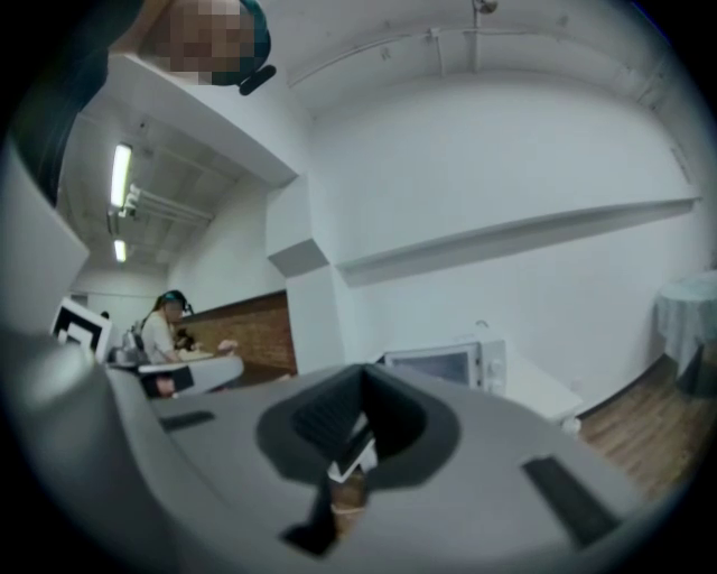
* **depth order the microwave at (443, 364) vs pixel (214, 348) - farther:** Pixel (214, 348).
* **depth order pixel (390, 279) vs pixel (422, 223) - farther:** Pixel (390, 279).
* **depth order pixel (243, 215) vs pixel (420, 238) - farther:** Pixel (243, 215).
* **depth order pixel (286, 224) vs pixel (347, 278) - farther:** Pixel (347, 278).
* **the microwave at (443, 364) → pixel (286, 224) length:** 44.3 inches.
